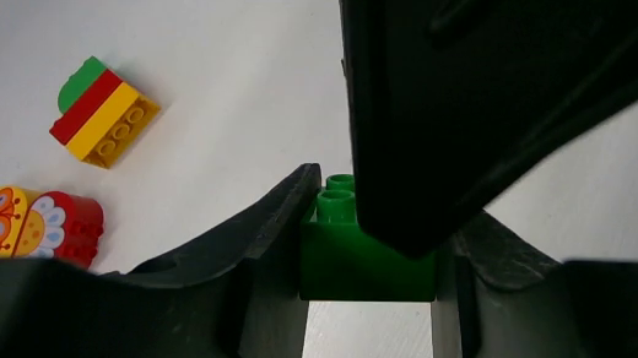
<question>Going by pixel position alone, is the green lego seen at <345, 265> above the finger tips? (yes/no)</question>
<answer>no</answer>
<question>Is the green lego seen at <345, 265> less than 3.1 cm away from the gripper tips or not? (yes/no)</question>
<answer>no</answer>
